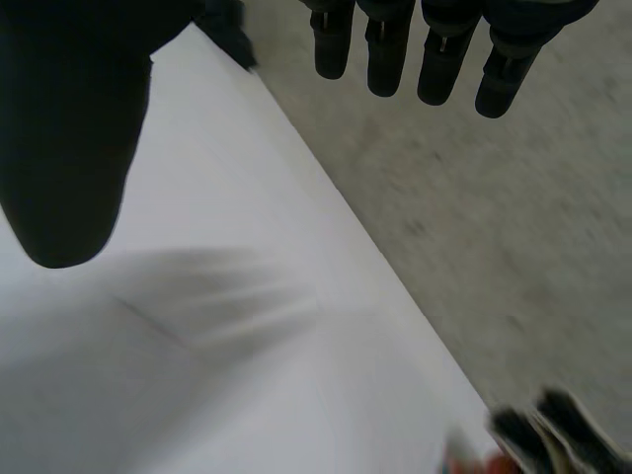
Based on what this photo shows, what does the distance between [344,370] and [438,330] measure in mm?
358

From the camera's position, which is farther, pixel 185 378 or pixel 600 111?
pixel 600 111

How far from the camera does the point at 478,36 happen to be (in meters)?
0.600

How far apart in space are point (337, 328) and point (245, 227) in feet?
0.407

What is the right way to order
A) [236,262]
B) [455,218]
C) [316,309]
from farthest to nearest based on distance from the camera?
1. [455,218]
2. [316,309]
3. [236,262]

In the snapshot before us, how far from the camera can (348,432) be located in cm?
27.2

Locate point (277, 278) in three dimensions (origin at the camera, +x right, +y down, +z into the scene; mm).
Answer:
(-29, 38, 326)

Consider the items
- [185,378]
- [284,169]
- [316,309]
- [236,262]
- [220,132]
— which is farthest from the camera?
[284,169]

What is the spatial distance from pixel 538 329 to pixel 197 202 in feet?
1.713

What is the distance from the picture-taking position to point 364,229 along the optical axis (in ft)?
2.228

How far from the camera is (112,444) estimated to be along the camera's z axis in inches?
5.93

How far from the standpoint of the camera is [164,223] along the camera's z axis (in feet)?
0.841

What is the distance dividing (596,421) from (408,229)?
0.373m

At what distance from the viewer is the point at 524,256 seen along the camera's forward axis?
573mm

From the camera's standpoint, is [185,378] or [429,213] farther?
[429,213]

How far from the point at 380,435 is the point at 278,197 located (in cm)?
25.9

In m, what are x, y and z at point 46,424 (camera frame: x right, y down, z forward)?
(-0.095, 0.068, 0.138)

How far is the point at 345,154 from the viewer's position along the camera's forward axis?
0.696 metres

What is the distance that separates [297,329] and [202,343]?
100mm

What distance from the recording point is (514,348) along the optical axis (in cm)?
57.8

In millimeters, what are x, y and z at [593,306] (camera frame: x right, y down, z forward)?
(392, 101, 536)

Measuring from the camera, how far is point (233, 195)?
35.7cm

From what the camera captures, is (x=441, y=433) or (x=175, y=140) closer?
(x=175, y=140)
